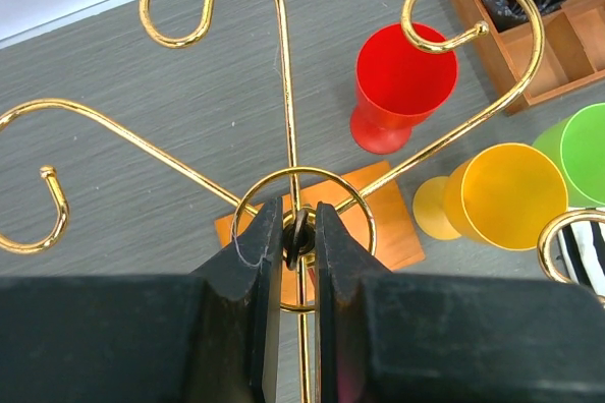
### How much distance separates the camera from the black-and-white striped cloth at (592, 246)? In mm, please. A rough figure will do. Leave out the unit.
441

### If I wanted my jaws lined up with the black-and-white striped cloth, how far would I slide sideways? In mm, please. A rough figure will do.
right 327

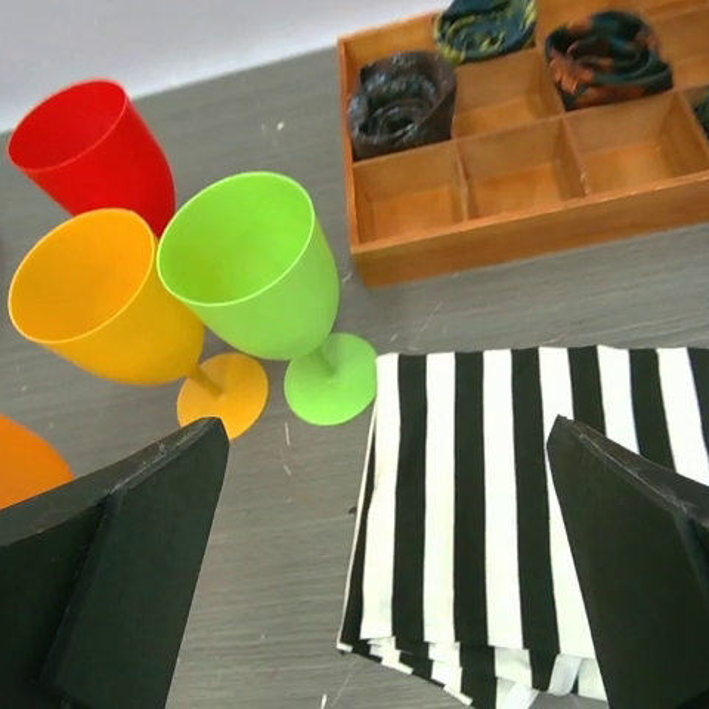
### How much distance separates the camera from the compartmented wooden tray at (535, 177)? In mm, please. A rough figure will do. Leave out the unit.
469

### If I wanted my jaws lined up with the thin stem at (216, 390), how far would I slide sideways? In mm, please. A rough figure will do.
left 131

